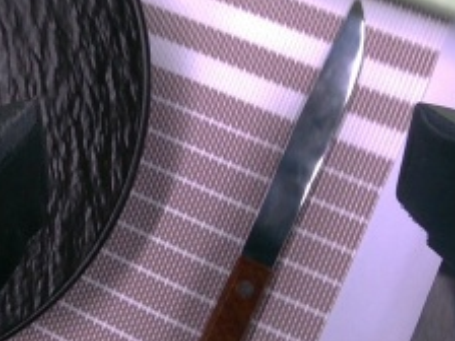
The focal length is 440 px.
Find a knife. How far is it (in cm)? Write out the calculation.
Location: (291, 193)
Edges: (268, 192), (302, 207)
Apparent span = √((302 − 268)² + (207 − 192)²) = 37 px
Physical span ≈ 1.3 cm
Distance = focal length × physical span ÷ apparent span = 440 × 1.3 ÷ 37 = 15.5 cm
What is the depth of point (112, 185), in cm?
15.5
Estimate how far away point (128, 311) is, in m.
0.171
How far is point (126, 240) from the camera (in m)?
0.174
